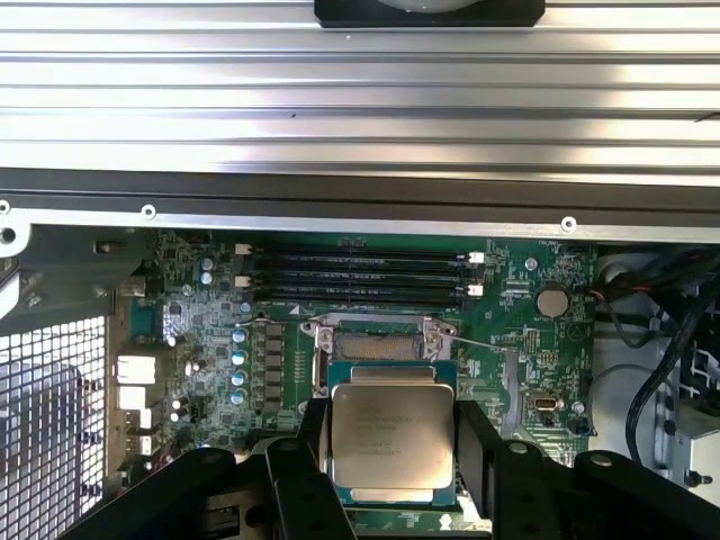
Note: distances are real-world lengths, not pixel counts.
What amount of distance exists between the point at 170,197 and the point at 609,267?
29.0cm

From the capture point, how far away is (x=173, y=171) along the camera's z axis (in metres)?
0.147

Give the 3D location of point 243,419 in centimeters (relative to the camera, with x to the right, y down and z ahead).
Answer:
(-8.0, 9.9, 30.3)

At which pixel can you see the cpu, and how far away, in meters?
[390, 439], 0.139 meters

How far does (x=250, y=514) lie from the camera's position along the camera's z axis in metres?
0.095

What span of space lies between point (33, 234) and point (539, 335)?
0.280 meters

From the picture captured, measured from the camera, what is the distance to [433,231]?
145 millimetres

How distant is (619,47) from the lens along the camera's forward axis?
312 mm

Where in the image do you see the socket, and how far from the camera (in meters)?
(377,343), 0.293 meters

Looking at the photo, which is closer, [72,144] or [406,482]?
[406,482]

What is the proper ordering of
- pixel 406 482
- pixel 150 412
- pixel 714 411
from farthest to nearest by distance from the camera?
pixel 150 412, pixel 714 411, pixel 406 482

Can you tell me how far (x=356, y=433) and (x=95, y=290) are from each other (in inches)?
6.59

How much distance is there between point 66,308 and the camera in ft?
0.716

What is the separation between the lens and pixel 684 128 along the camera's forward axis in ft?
1.016

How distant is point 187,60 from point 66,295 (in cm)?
20.4

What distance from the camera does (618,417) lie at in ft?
1.010

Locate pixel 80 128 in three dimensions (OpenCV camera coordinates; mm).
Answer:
(-203, -106, 319)

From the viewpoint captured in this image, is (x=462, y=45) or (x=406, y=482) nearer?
(x=406, y=482)

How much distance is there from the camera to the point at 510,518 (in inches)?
2.97
